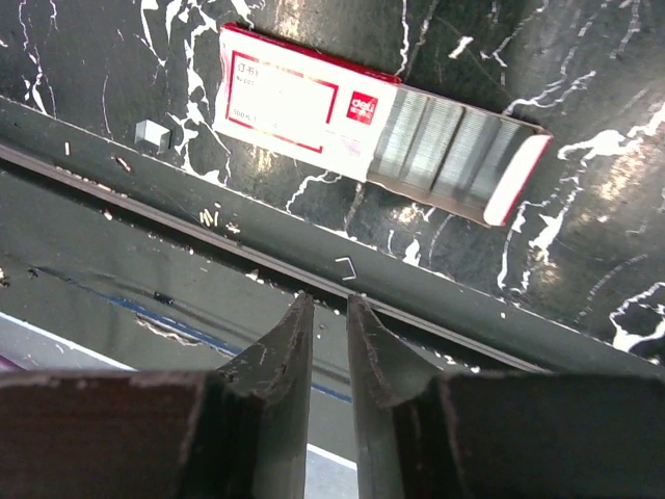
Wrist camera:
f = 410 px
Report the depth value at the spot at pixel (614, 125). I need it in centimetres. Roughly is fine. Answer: Looks like 14cm.
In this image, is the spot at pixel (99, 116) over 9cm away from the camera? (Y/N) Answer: Y
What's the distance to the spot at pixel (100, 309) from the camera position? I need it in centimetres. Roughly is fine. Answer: It's 26cm away.
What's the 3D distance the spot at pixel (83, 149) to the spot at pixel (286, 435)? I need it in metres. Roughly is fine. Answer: Roughly 0.22m in a straight line.
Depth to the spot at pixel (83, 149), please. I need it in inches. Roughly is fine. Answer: The spot at pixel (83, 149) sits about 9in away.
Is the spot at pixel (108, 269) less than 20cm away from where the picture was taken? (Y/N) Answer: N
